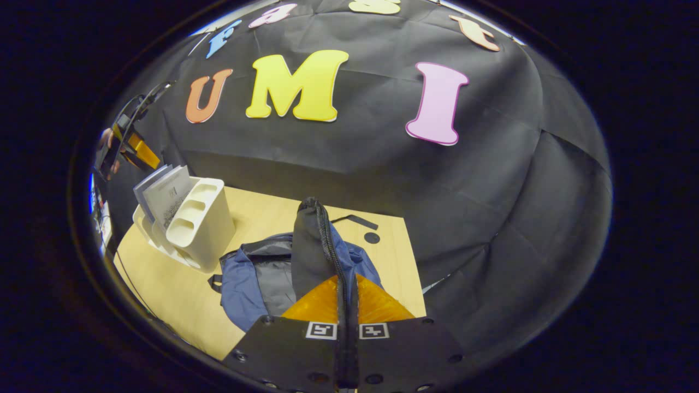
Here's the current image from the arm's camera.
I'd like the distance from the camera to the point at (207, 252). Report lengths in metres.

The point at (207, 252) sits about 0.366 metres away.

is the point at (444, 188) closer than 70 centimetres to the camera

yes

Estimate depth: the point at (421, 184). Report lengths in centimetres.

The depth is 59.9 centimetres.

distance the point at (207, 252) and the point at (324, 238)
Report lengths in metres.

Around 0.423 metres, point to point.

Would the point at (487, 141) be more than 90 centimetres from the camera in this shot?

no

